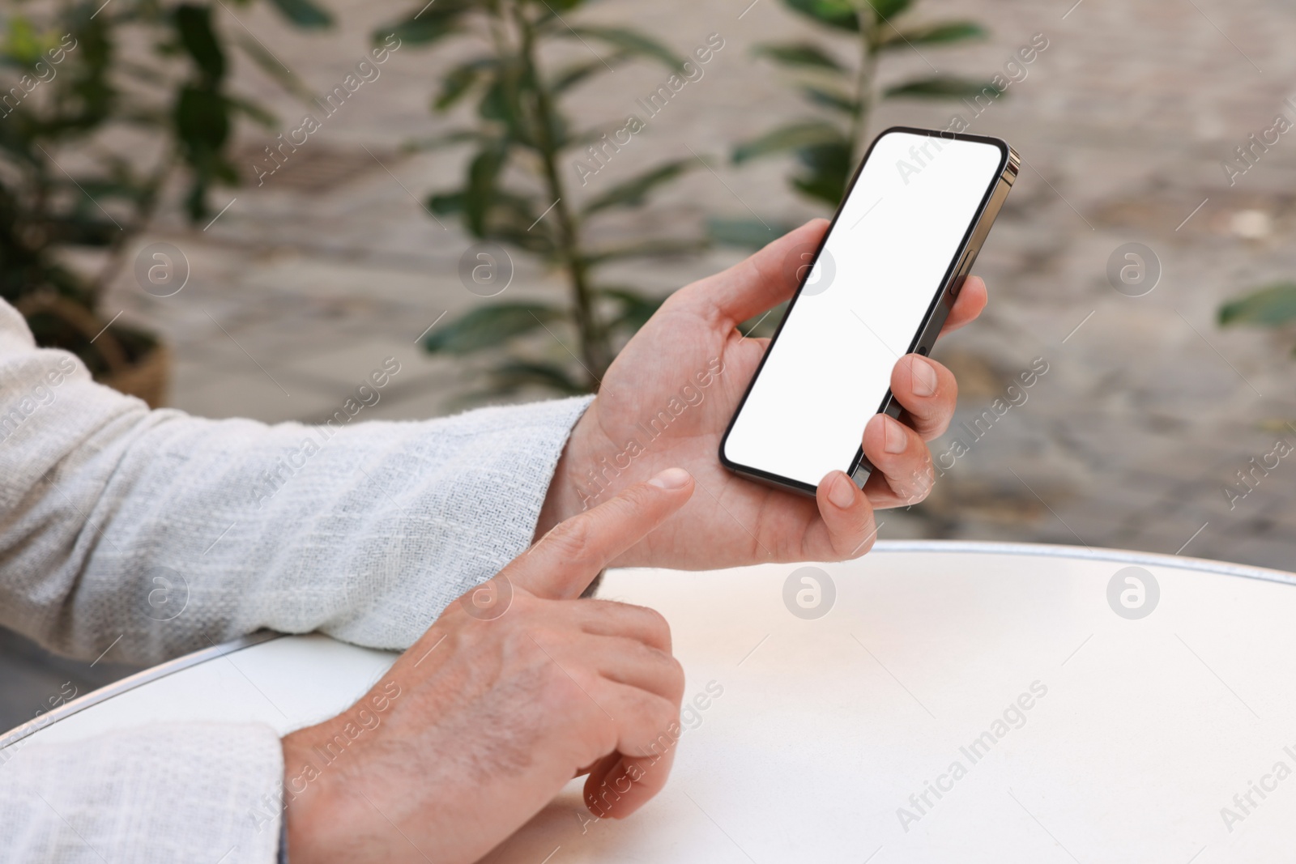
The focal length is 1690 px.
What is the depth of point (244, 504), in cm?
59.0
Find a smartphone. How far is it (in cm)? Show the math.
Position in the image: (867, 304)
Opposite edges: (761, 481), (969, 136)
Size in pixels = √((969 - 761)² + (481 - 136)²) = 403 px
Real size ≈ 13.8 cm
Depth = focal length × real size / size in pixels = 1690 × 13.8 / 403 = 57.9 cm
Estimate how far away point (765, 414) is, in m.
0.587
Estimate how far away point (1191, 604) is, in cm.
56.6
